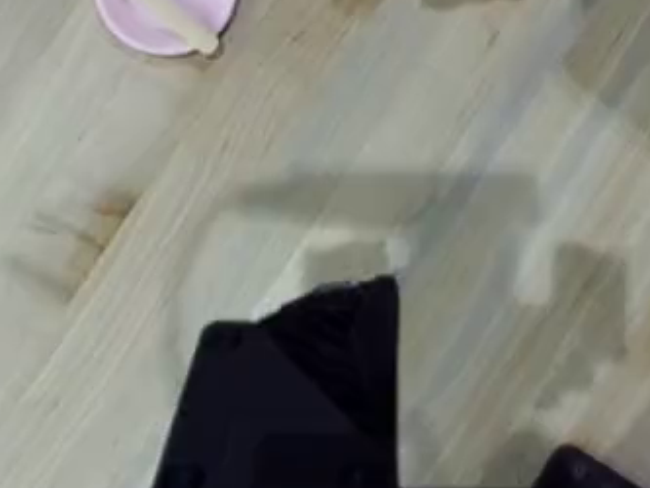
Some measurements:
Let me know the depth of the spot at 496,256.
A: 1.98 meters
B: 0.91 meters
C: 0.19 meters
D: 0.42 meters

D

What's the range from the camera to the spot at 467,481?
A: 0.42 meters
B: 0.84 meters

A

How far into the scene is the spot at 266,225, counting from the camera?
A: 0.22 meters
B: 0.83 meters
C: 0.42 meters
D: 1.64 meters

C

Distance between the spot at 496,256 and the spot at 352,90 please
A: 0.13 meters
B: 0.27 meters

A

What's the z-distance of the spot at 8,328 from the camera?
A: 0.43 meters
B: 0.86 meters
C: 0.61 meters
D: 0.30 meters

A

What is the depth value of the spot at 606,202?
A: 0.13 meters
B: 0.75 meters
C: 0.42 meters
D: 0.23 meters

C

